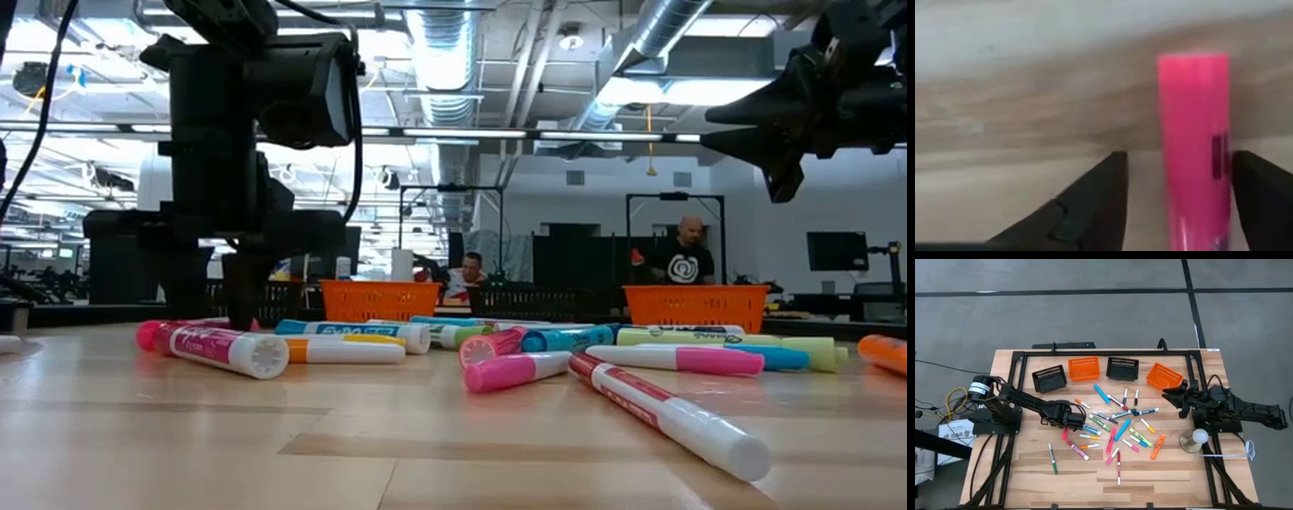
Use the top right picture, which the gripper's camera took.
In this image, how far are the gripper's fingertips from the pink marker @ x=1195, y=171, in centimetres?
0.7 cm
